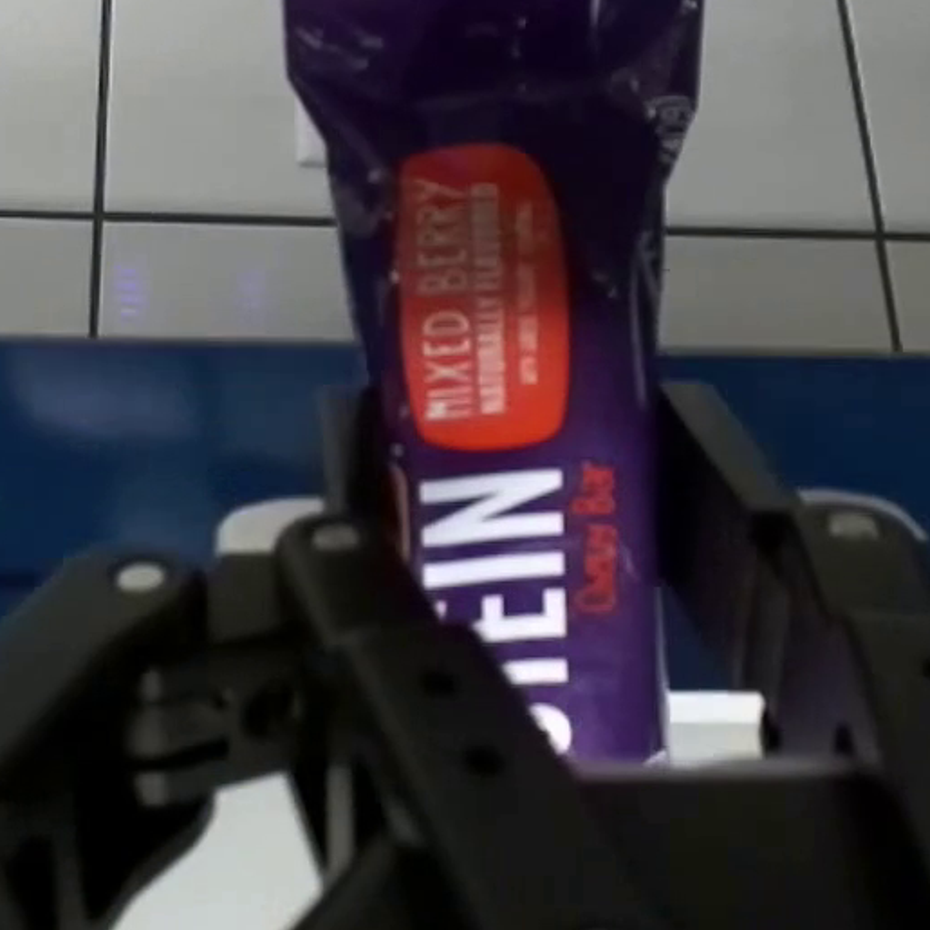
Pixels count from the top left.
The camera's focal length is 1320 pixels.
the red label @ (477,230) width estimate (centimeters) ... 1.9
